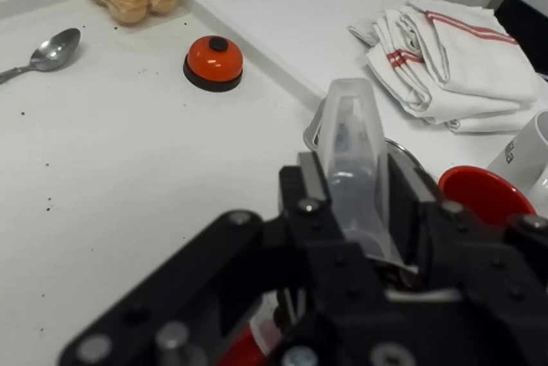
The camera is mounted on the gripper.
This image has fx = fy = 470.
Can I get the width of the orange bell?
A: 65 mm
B: 35 mm
C: 122 mm
A: 65 mm
distance from camera to the red-handled spoon?
A: 502 mm
B: 1060 mm
A: 502 mm
Which has the larger depth value, the white tray or the orange bell?
A: the orange bell
B: the white tray
A: the orange bell
